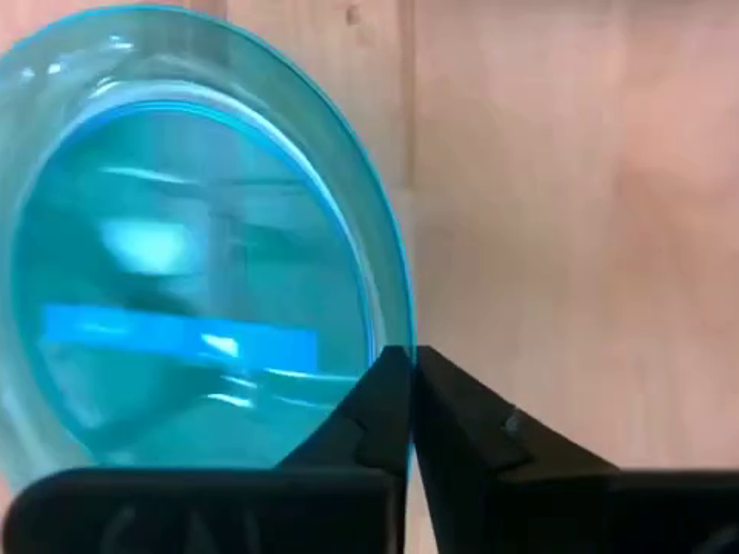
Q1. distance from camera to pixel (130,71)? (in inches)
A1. approximately 5.0 inches

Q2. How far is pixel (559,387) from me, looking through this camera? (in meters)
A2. approximately 0.128 meters

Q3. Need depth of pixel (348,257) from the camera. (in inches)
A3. approximately 4.9 inches

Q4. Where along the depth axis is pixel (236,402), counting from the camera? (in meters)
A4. approximately 0.140 meters

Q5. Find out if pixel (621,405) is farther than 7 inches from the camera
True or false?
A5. false

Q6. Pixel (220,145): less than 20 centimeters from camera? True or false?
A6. true

